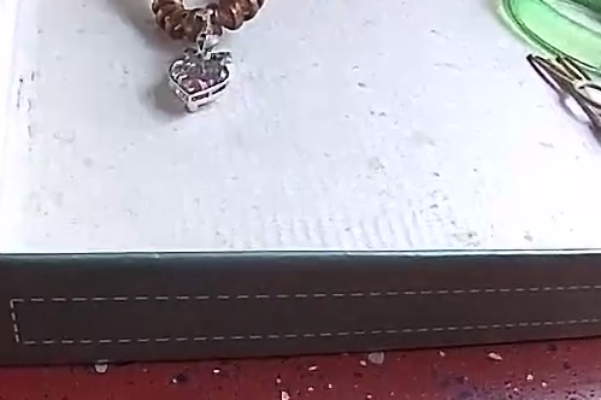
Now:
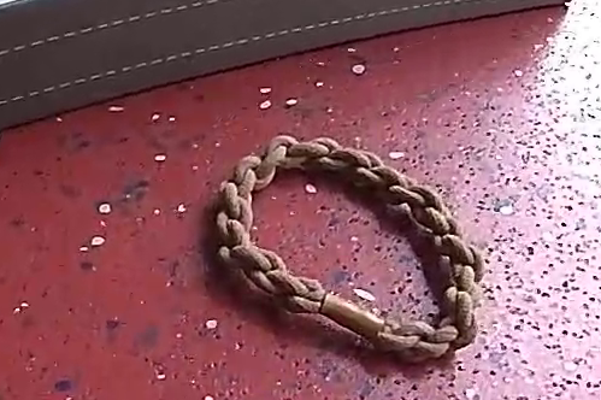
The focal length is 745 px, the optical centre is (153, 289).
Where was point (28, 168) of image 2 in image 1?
out of view
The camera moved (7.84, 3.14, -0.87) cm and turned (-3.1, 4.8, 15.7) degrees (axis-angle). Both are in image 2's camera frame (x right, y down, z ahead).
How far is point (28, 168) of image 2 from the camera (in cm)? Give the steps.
In image 1: out of view, so can't triangulate
Depth: about 17.3 cm
